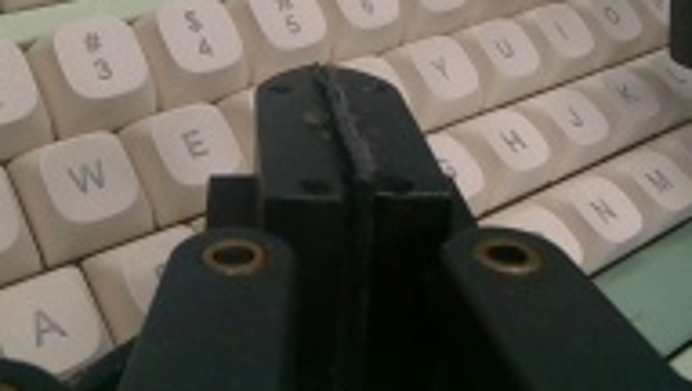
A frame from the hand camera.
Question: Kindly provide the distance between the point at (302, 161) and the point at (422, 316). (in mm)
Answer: 21 millimetres

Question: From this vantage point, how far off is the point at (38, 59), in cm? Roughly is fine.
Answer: 12 centimetres

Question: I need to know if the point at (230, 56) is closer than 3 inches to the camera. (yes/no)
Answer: no

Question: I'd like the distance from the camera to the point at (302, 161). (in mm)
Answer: 87 millimetres

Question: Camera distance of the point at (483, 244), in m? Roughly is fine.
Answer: 0.08 metres

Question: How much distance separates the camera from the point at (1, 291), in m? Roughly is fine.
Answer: 0.10 metres

